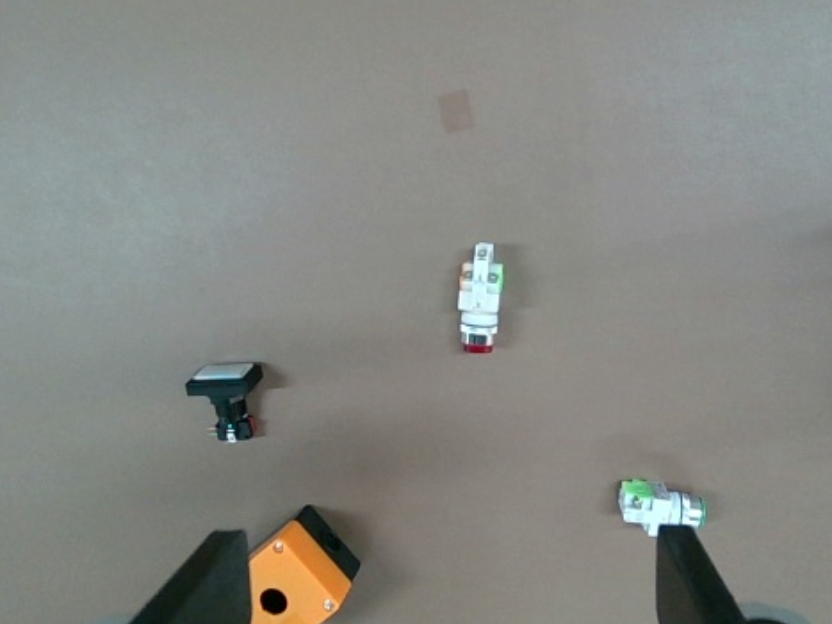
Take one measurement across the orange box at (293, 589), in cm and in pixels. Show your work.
Actual span ≈ 7.3 cm
Opposite edges: (258, 548), (321, 623)
Apparent span = √((321 − 258)² + (623 − 548)²) = 98 px
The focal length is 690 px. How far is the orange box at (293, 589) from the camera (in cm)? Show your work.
Depth = focal length × actual span ÷ apparent span = 690 × 7.3 ÷ 98 = 51.4 cm
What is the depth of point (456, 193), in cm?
53.7
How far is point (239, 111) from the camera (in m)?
0.540
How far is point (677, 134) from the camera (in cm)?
52.0
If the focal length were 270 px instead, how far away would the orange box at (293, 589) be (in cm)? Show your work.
Depth = focal length × actual span ÷ apparent span = 270 × 7.3 ÷ 98 = 20.1 cm
